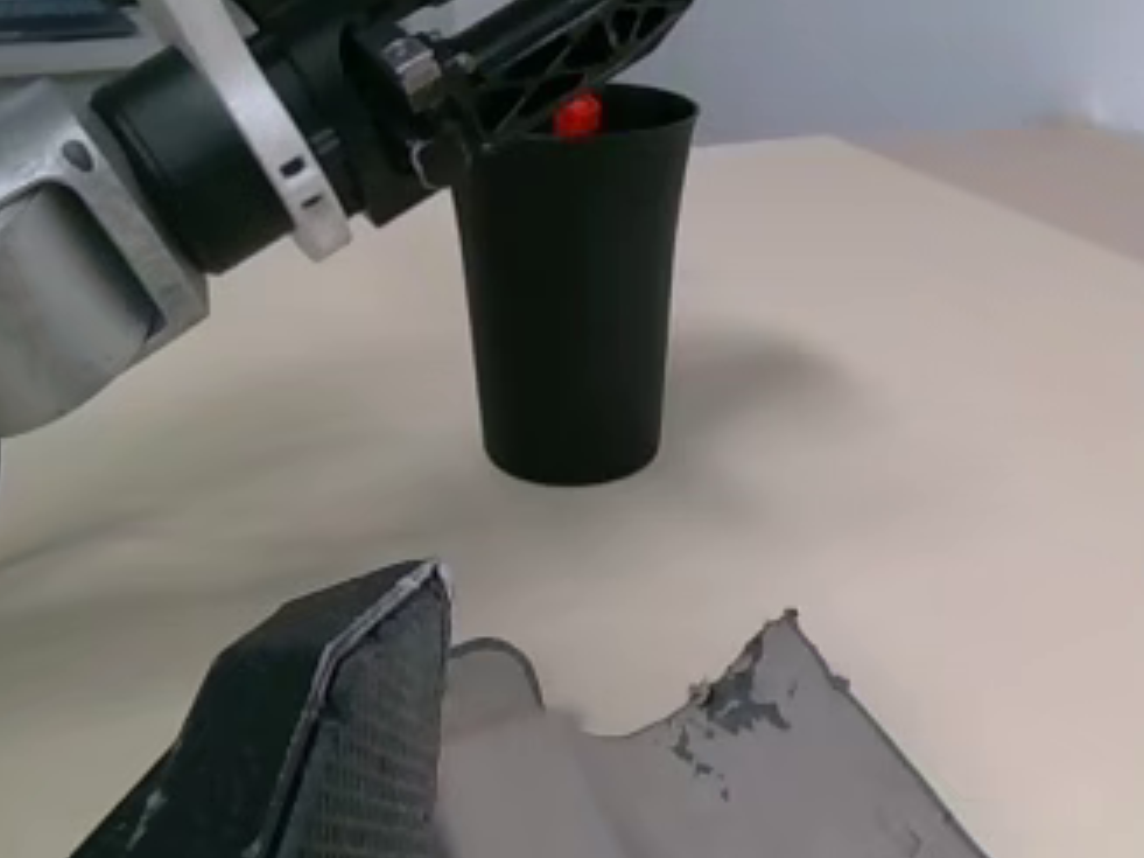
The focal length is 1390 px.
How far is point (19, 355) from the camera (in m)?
0.29
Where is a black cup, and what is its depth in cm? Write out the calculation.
Location: (572, 302)
Edges: (468, 271), (669, 294)
Size in pixels = √((669 − 468)² + (294 − 271)²) = 202 px
Actual size ≈ 6.2 cm
Distance from the camera = focal length × actual size / size in pixels = 1390 × 6.2 / 202 = 42.7 cm
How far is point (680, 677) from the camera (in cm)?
35.2
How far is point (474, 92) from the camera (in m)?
0.30
